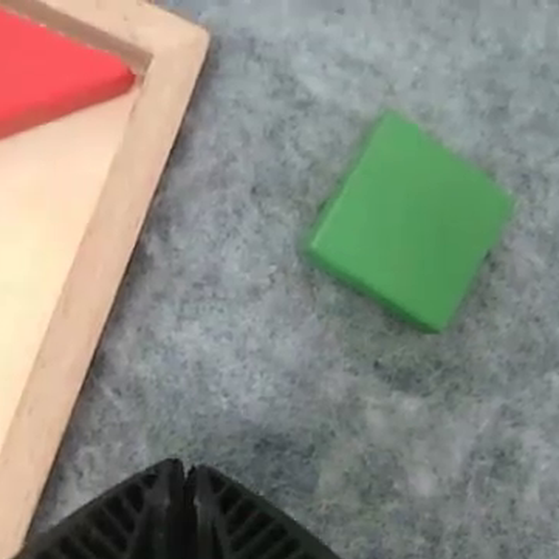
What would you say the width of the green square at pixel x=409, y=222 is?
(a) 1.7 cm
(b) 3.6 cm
b

